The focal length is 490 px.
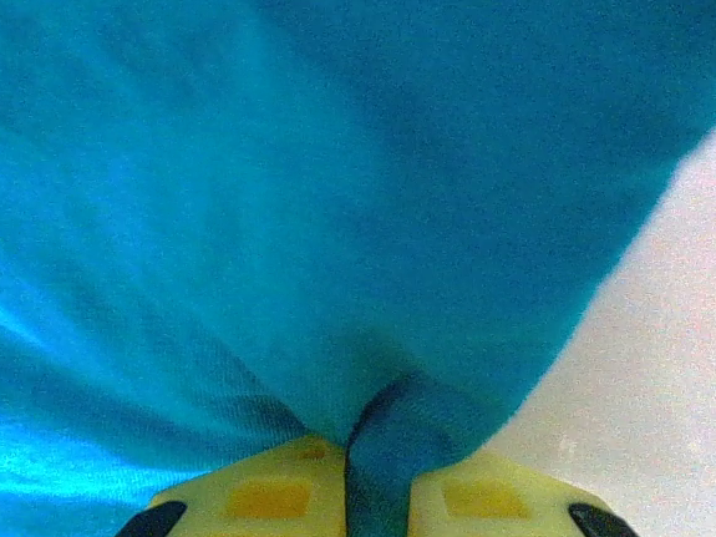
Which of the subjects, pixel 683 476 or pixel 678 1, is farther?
pixel 683 476

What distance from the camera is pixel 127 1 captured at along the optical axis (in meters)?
0.066

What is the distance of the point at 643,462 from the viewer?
0.083 m

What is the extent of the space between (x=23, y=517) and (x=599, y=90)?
148 millimetres

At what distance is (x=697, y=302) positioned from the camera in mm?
72

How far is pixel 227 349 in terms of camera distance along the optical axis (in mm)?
86

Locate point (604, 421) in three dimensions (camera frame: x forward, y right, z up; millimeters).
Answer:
(82, 42, -26)

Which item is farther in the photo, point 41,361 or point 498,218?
point 41,361

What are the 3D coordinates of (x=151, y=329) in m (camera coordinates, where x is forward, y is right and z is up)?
(0.086, -0.036, -0.011)

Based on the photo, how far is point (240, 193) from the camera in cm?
7.3

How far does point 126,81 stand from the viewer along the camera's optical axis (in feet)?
0.233

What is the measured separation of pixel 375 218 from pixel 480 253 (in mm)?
16

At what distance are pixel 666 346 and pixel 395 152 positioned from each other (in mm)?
52

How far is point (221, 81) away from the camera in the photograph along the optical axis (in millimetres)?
68

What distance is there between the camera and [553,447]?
0.087 metres

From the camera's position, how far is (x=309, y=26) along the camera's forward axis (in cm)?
6.3

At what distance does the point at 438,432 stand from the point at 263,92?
0.058 meters

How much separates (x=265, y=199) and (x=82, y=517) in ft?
0.306

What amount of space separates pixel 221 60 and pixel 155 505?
59 mm

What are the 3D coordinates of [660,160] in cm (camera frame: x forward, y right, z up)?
(6.8, 4.3, 1.5)
